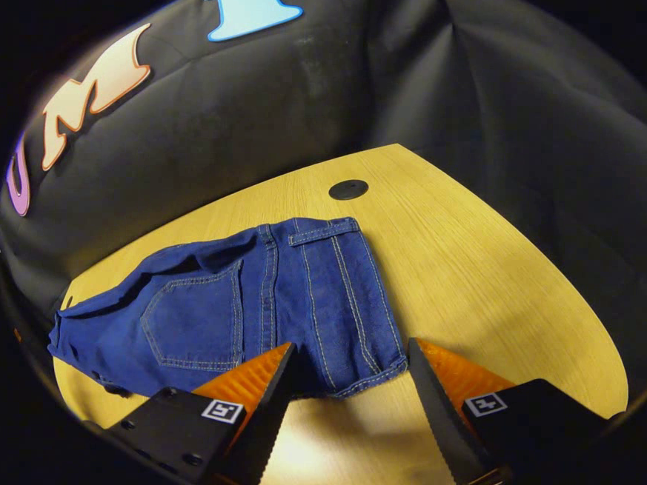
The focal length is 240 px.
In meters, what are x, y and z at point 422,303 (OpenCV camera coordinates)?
(0.074, 0.052, 0.164)

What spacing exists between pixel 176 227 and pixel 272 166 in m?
0.23

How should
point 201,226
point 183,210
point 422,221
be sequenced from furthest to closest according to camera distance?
1. point 183,210
2. point 201,226
3. point 422,221

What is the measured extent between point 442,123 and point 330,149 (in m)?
0.28

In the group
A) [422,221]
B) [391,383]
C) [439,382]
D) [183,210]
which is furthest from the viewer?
[183,210]

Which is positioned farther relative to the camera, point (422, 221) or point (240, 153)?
point (240, 153)

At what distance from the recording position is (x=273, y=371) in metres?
0.10

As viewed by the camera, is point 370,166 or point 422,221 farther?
point 370,166

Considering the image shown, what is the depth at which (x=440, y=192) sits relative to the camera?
0.895ft

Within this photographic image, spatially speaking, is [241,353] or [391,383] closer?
[391,383]

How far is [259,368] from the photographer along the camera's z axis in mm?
105

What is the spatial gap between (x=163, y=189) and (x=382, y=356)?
0.48 meters

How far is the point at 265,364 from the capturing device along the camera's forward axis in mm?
110

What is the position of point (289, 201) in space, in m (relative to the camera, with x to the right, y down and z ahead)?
(-0.051, -0.070, 0.349)

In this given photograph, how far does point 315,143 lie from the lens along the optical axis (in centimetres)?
42.2

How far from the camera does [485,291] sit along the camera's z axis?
152 millimetres

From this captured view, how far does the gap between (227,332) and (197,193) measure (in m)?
0.36

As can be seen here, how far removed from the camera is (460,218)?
225mm

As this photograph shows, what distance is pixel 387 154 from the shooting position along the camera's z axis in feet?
1.34

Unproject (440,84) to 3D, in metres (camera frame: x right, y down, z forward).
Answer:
(0.250, -0.414, 0.377)

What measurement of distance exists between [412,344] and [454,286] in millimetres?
70

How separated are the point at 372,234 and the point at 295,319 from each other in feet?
0.43

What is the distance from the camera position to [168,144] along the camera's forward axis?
1.084 ft
